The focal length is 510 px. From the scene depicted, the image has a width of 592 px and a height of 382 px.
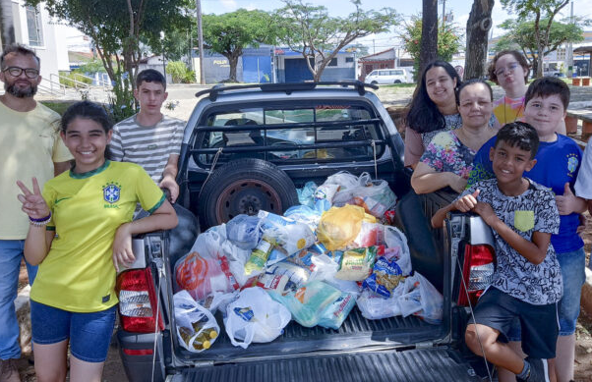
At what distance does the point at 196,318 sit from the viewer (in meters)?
2.54

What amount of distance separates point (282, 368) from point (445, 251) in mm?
934

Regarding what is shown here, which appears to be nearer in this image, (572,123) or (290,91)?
(290,91)

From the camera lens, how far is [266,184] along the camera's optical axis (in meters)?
3.53

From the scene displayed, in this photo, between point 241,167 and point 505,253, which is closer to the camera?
point 505,253

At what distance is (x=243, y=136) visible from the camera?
4.26 m

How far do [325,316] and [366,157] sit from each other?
1883 millimetres

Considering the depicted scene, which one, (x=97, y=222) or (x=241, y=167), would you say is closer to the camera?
(x=97, y=222)

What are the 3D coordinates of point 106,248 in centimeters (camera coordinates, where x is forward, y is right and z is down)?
(233, -84, 26)

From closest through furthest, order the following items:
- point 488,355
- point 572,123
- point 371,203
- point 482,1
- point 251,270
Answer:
1. point 488,355
2. point 251,270
3. point 371,203
4. point 482,1
5. point 572,123

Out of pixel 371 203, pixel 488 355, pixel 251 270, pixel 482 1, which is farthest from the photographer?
pixel 482 1

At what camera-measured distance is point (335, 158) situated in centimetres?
422

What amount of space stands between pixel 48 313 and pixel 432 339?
177 cm

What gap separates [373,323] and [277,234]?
0.78 meters

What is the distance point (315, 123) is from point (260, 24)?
128 feet

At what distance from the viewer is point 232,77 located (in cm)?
4319

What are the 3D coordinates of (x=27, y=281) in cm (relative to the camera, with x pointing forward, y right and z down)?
(501, -255, 86)

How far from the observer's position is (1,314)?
3.20 m

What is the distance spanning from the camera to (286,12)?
35746 mm

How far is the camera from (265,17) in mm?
40452

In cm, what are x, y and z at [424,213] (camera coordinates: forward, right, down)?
(298, 76, 13)

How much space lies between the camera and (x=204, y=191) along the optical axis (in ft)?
11.6

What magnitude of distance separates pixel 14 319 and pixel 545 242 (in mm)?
3112
